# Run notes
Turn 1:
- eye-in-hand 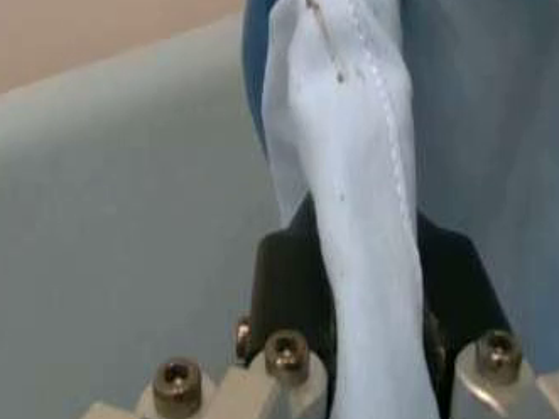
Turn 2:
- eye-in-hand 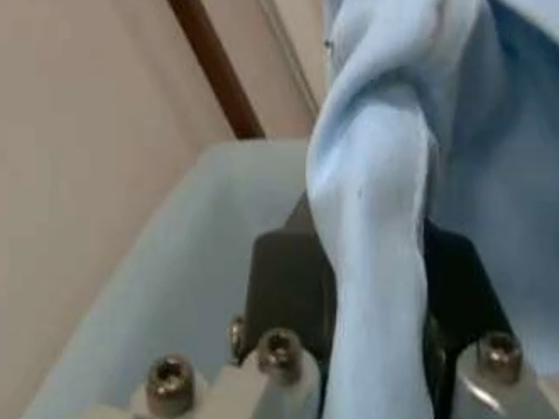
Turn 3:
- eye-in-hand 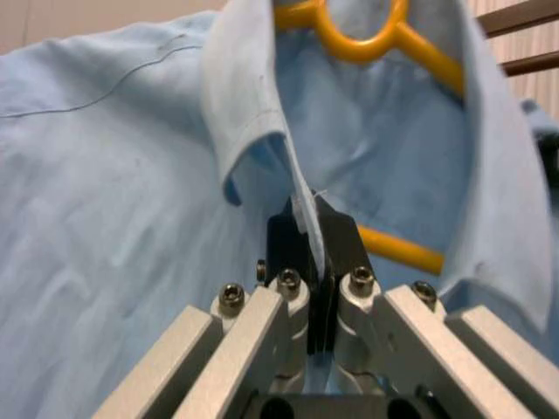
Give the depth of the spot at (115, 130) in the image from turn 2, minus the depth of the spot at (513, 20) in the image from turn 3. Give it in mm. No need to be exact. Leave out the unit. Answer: 293
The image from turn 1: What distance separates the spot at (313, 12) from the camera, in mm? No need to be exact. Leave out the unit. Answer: 125
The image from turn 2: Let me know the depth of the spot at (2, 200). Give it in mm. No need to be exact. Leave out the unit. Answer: 728
